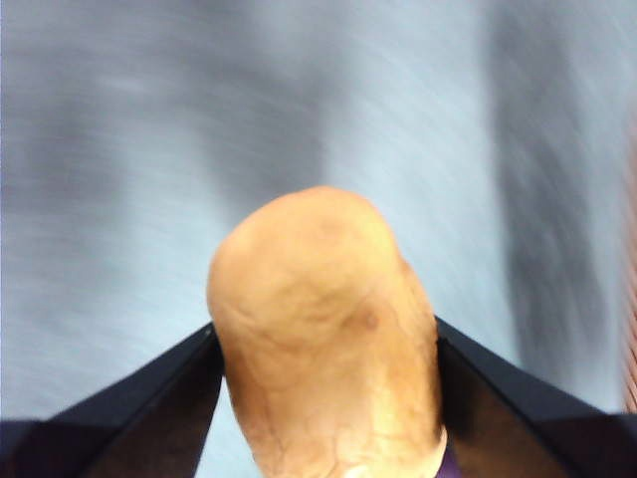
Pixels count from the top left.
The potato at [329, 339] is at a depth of 0.094 m.
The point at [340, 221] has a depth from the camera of 0.097 m.
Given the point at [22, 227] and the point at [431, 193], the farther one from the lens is the point at [431, 193].
